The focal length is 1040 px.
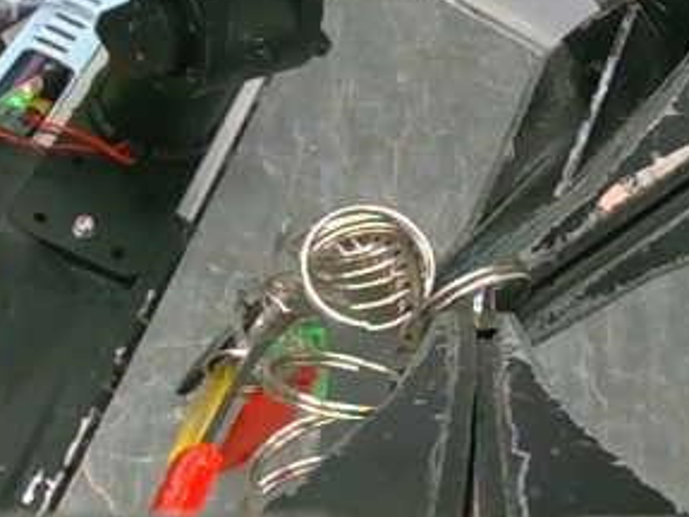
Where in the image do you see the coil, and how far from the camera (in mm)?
[372, 264], 177 mm

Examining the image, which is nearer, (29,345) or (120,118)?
(29,345)

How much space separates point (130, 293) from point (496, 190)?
368mm

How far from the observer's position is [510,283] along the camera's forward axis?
0.534 feet

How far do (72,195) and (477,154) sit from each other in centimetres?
26.4

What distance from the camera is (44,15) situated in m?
0.60

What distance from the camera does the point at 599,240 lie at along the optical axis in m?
0.16

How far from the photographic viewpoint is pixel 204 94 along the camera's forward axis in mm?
485

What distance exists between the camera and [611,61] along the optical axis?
0.18 m

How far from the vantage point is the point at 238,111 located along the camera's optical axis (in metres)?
0.62

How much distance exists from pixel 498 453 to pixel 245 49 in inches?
15.91

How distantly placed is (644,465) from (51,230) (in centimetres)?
35.4

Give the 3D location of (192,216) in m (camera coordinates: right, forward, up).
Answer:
(-0.078, 0.569, 0.023)

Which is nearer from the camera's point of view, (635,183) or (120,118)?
(635,183)

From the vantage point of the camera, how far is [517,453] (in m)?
0.09

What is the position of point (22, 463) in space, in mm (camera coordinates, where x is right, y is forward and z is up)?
(-136, 474, -88)

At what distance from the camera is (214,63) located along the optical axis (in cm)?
47.2

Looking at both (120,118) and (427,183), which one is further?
(427,183)
